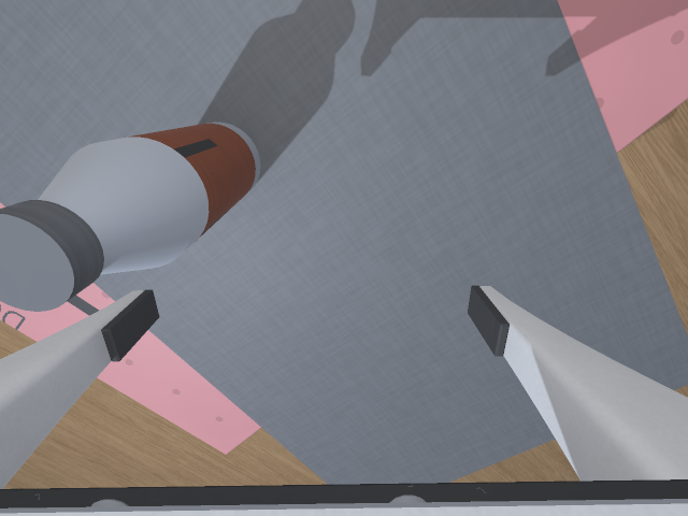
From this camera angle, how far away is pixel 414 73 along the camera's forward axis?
224 millimetres

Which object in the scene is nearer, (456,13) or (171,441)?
(456,13)

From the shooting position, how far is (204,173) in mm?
158

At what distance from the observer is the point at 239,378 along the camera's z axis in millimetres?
337

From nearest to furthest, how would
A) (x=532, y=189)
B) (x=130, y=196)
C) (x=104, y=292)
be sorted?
1. (x=130, y=196)
2. (x=532, y=189)
3. (x=104, y=292)

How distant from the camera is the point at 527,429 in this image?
1.182 ft

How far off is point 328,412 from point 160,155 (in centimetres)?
30.0

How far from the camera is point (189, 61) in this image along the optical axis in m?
0.223

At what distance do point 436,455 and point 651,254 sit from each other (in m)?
0.282

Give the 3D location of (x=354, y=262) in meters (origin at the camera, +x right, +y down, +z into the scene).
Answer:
(0.008, 0.004, 0.282)

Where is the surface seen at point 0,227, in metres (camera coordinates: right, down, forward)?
(-0.090, -0.008, 0.090)

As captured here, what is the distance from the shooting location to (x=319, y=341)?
0.316 m

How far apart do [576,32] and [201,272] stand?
1.028ft

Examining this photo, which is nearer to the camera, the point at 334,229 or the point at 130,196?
the point at 130,196

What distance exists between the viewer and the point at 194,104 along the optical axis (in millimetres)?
234

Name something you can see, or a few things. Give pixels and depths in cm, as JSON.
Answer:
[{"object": "bottle", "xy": [122, 210], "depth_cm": 11.6}]

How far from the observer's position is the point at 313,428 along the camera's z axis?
1.195ft
